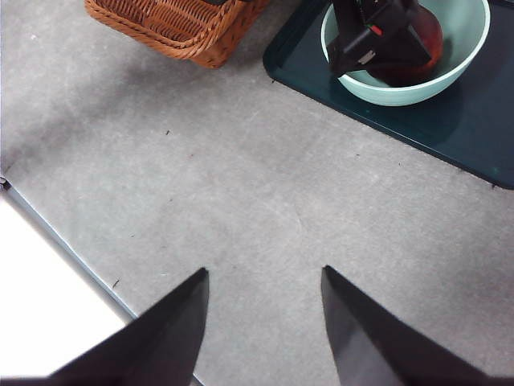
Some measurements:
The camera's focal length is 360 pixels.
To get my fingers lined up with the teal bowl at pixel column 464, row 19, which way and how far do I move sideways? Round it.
15 cm to the right.

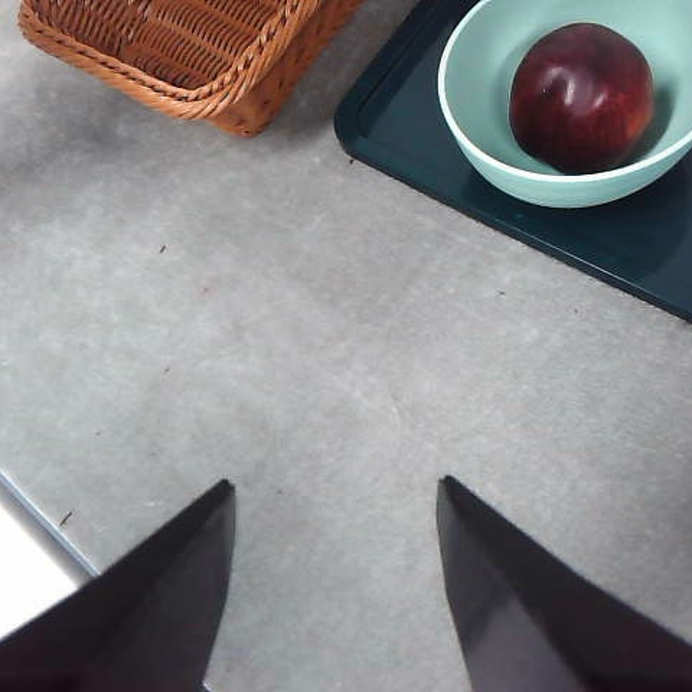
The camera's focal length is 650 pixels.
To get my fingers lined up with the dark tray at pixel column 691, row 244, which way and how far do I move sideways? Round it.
16 cm to the right.

